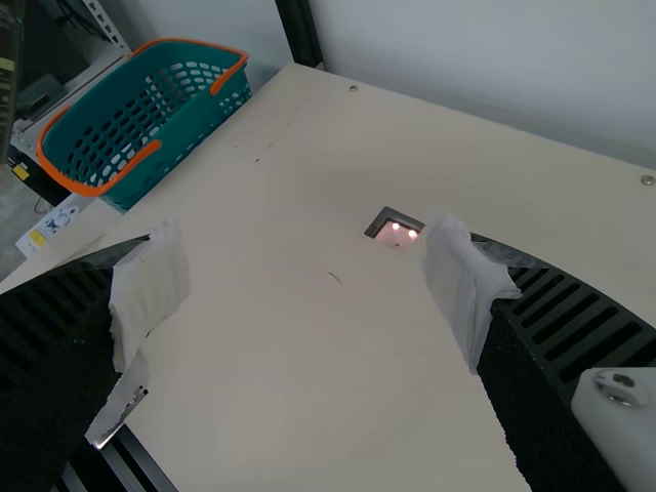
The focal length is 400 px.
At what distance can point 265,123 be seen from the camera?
2.244 feet

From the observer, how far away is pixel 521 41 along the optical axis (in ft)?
1.667

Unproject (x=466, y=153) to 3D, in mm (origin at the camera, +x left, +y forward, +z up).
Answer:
(-191, 556, 128)

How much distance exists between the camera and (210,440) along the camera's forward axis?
1.433 ft

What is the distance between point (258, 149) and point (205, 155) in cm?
9.8

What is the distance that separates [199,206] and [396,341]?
0.365 m

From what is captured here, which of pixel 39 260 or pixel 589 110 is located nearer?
pixel 589 110

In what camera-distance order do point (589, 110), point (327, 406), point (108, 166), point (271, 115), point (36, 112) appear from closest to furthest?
point (327, 406)
point (589, 110)
point (271, 115)
point (108, 166)
point (36, 112)

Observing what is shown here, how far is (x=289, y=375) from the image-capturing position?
17.85 inches

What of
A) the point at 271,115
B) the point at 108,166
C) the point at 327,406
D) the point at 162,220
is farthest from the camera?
the point at 108,166

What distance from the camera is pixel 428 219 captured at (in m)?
0.515

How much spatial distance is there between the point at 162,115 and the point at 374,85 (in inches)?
18.48

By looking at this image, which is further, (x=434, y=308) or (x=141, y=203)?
(x=141, y=203)

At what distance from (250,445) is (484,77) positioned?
57.1 cm

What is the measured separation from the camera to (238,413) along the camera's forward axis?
0.444 metres

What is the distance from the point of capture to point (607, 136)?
0.528 m

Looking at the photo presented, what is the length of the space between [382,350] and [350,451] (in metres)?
0.108

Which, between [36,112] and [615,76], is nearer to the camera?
[615,76]

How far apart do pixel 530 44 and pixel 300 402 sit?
1.689 feet

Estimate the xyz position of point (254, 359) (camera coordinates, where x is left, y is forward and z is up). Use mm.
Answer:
(87, 473, -133)

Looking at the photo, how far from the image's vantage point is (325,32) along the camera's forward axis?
2.341 ft

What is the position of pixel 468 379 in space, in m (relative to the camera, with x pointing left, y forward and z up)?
(-0.142, 0.408, -0.136)

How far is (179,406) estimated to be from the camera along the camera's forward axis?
0.463 meters
